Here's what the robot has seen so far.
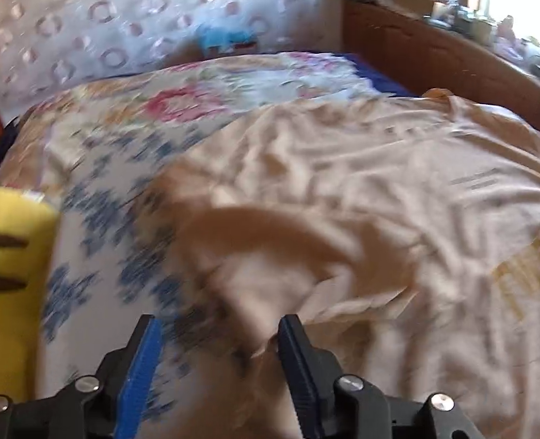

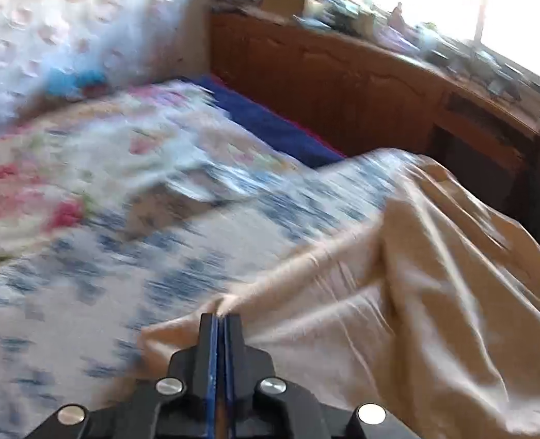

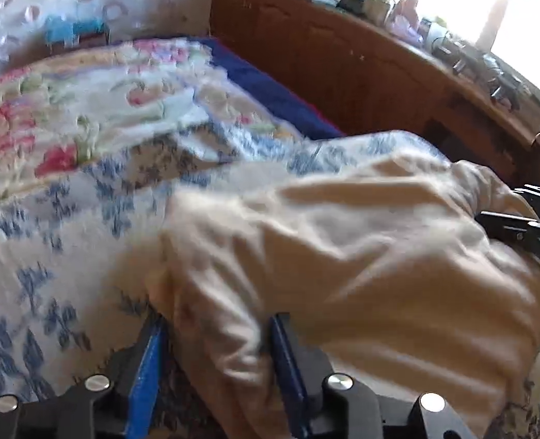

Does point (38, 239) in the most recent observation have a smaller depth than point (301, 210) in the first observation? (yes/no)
Yes
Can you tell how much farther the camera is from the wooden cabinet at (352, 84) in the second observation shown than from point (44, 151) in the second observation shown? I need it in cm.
50.5
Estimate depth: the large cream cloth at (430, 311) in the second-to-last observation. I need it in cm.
13.6
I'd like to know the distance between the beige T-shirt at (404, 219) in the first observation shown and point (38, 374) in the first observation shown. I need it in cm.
25.6
